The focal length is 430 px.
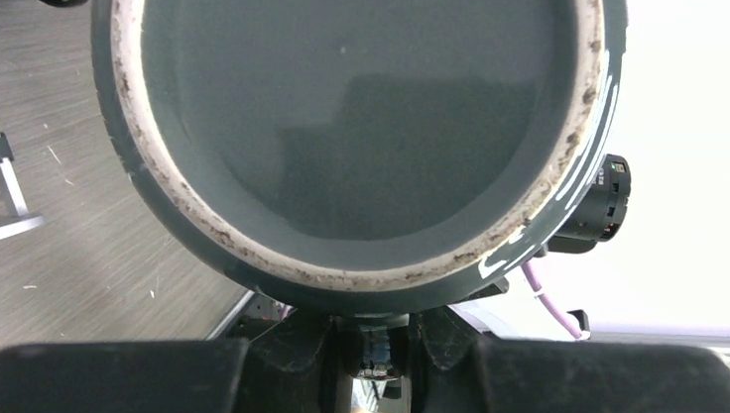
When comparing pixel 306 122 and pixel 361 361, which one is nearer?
pixel 306 122

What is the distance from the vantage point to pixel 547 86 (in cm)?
6.0

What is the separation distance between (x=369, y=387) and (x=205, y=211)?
3.550 feet

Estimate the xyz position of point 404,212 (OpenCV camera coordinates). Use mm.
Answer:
(6, 1, 65)

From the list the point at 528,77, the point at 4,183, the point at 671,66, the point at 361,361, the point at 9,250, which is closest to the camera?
the point at 528,77

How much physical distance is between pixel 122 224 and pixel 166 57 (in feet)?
1.44

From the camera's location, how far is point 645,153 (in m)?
0.63

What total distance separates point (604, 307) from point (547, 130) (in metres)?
0.83

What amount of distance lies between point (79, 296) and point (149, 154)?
1.359 feet

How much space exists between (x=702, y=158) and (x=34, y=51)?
81.5 cm

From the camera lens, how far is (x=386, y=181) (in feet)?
0.21

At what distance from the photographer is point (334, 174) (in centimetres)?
6.4

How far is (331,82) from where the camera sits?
61 millimetres

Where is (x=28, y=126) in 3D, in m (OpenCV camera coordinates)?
(-0.279, -0.067, 0.365)

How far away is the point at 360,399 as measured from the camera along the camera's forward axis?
38.56 inches

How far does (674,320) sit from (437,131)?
87.7cm

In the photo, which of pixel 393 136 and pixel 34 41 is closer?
pixel 393 136

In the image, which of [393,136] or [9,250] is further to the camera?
[9,250]

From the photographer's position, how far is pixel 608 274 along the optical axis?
724mm

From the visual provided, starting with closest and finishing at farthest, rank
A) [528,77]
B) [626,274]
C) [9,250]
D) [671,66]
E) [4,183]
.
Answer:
[528,77] → [4,183] → [9,250] → [671,66] → [626,274]

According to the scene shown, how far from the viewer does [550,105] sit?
0.199 ft

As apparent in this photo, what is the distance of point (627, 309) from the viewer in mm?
741

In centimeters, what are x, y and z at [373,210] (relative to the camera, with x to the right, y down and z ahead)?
(0.1, 0.1, 6.5)
